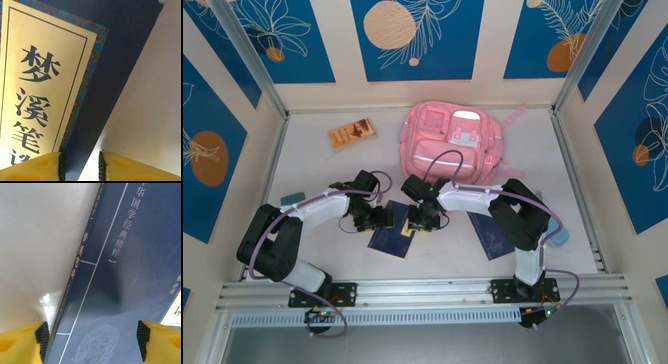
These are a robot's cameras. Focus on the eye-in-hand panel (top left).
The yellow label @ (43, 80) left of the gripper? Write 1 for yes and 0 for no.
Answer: 1
